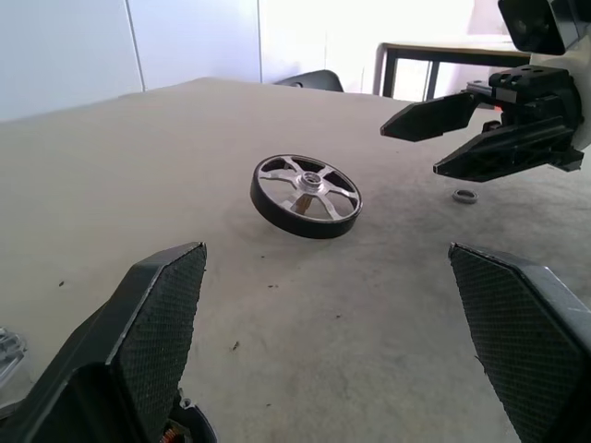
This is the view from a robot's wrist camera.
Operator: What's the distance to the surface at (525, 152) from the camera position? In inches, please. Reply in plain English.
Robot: 8.4 in, roughly.
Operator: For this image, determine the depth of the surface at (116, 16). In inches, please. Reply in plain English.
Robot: Maybe 24.4 in.
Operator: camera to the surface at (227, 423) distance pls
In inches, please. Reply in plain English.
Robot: 5.3 in or so.
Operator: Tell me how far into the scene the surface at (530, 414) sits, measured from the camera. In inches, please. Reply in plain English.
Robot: Roughly 2.7 in.
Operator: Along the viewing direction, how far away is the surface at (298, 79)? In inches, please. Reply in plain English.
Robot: Looks like 42.8 in.
